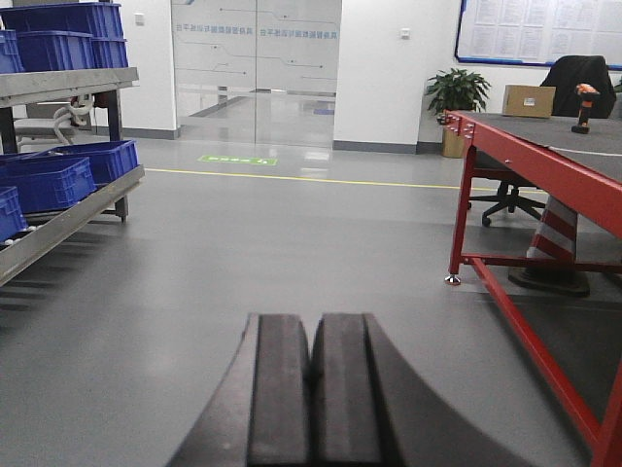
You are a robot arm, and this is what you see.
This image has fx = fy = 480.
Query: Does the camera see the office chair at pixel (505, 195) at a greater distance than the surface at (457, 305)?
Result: yes
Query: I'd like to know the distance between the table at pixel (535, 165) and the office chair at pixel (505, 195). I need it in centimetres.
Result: about 195 cm
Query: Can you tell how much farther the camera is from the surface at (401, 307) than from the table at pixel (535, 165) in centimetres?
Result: about 60 cm
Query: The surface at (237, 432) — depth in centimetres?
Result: about 8 cm
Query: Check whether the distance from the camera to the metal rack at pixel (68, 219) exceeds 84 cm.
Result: yes
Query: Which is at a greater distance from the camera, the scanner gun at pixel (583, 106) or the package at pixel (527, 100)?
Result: the package
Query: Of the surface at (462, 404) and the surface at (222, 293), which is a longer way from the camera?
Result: the surface at (222, 293)
